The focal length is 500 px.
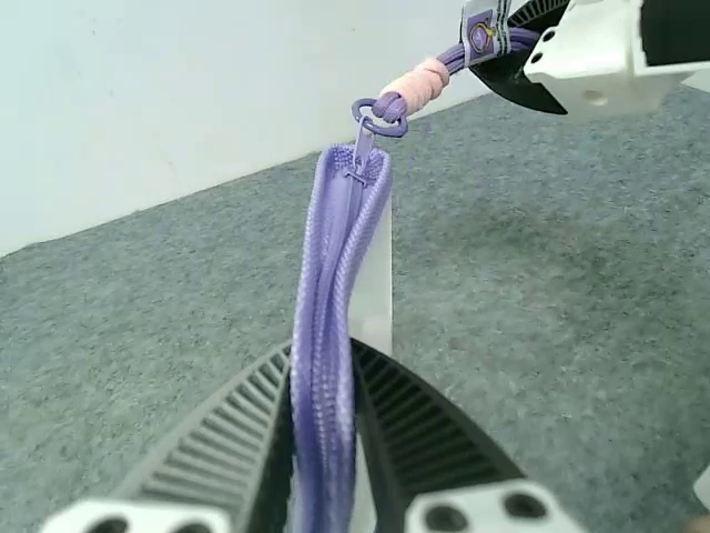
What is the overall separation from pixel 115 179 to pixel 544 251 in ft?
1.421

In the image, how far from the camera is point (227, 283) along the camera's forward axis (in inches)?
17.72

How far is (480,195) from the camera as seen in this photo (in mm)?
524

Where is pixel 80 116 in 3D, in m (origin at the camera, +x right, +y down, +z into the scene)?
(-0.259, -0.144, 0.479)

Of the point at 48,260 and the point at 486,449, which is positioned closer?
the point at 486,449

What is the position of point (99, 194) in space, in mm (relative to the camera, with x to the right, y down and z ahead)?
(-265, -75, 526)

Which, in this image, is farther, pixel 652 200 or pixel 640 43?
pixel 652 200

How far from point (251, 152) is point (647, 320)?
17.09 inches

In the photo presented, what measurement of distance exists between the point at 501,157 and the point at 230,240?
0.321 metres

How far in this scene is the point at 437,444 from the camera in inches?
3.61

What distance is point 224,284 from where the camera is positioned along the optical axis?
0.449 m

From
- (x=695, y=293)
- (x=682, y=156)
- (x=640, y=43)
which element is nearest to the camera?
(x=640, y=43)

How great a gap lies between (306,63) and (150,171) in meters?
0.208

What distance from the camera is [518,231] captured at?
0.471m

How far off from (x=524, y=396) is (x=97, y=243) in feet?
1.413

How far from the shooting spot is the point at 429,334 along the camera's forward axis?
1.261 feet

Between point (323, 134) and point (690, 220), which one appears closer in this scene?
point (690, 220)

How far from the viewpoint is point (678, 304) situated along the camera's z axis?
0.388m

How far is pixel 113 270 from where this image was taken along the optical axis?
0.479m

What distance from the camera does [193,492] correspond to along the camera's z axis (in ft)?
0.255

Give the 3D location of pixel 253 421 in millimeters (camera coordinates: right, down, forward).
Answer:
(-19, 29, 94)

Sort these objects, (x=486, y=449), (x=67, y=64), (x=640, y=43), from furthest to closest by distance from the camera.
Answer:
(x=67, y=64) > (x=640, y=43) > (x=486, y=449)

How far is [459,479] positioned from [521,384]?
11.20 inches
